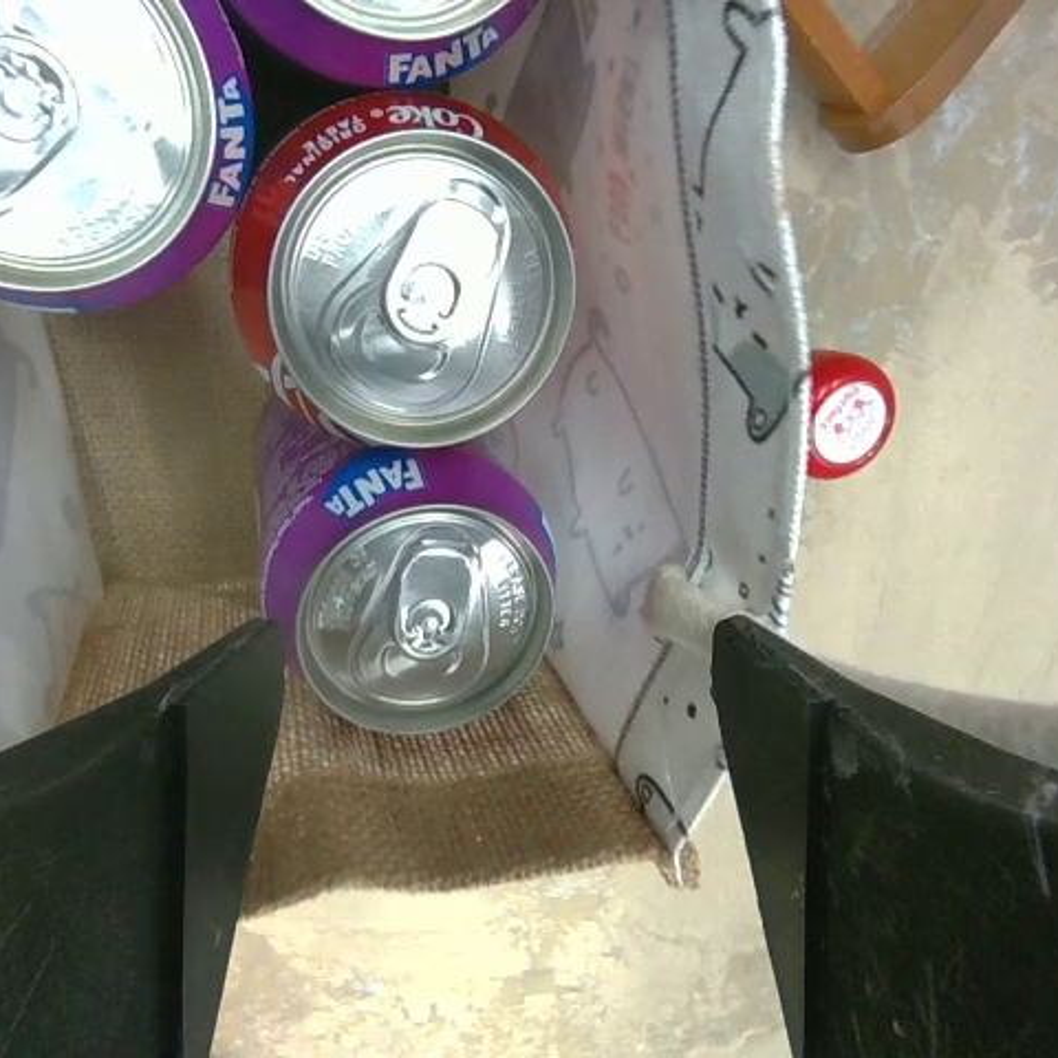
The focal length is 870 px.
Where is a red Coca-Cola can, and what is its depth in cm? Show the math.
Pixel: (404, 276)
Endpoints: (403, 93), (403, 446)
Span in pixels = 446 - 93 = 353 px
Actual span: about 5.9 cm
Depth = focal length * actual span / span in pixels = 870 * 5.9 / 353 = 14.5 cm
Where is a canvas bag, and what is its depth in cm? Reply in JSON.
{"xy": [657, 450], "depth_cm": 16.6}
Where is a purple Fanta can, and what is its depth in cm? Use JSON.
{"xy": [56, 148], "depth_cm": 12.5}
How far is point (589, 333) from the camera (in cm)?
18.2
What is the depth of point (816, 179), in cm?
28.3
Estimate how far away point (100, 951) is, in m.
0.08
